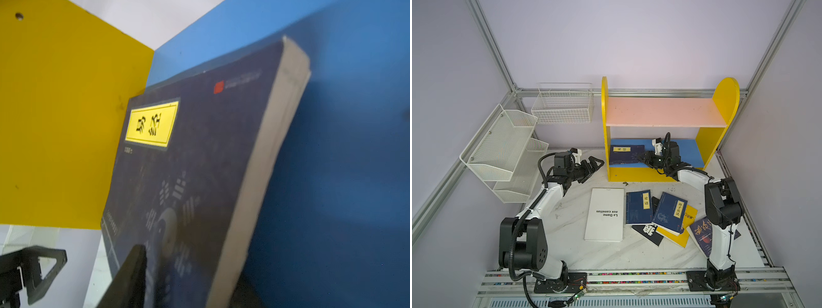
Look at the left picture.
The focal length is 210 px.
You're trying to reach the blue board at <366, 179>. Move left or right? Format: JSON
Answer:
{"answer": "right"}
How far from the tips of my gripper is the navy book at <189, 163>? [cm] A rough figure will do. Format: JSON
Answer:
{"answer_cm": 4}
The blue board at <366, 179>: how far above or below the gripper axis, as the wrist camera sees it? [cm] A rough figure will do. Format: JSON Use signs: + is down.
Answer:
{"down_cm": -5}
